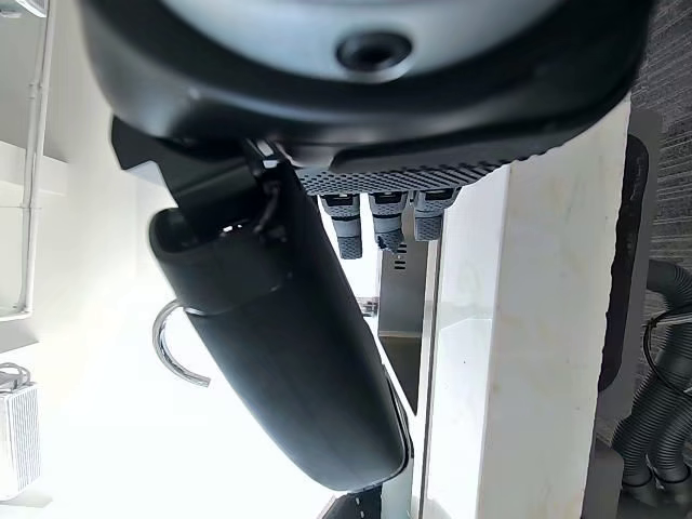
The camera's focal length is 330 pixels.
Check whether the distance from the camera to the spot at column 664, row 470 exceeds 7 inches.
Yes
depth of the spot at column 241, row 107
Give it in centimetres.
4.4 centimetres
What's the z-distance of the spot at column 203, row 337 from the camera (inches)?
2.5 inches
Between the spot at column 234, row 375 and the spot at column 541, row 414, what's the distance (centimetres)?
15.2 centimetres
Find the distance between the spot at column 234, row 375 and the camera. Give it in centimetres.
6.7 centimetres
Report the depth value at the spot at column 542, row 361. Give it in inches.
5.9 inches
